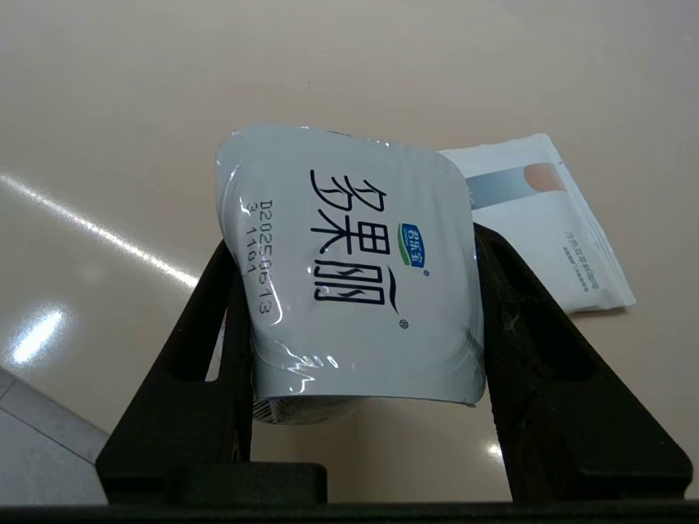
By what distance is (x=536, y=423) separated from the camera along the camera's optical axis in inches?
3.30

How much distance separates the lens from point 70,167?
0.208 meters

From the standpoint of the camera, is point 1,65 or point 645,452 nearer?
point 645,452

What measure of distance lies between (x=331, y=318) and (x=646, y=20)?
365mm

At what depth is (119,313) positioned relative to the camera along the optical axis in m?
0.183

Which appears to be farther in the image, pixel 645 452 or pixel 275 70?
pixel 275 70

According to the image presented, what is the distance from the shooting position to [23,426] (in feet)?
3.033

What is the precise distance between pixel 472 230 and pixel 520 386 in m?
0.042

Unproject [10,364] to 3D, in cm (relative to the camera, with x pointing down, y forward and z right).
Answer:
(3.8, 16.7, -12.6)

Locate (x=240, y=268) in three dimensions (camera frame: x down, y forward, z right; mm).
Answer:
(1, 100, -23)

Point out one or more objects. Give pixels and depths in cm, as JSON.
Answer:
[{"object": "flat white packet", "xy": [549, 226], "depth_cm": 22.8}, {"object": "cup", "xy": [351, 269], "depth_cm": 9.8}]

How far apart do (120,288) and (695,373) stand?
0.819 ft

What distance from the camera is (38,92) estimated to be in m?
0.224

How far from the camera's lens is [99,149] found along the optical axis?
0.215 meters

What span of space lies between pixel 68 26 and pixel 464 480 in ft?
0.966

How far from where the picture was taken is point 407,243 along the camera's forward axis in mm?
106

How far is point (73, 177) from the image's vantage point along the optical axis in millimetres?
207

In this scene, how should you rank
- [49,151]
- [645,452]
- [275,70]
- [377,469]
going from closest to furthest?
1. [645,452]
2. [377,469]
3. [49,151]
4. [275,70]
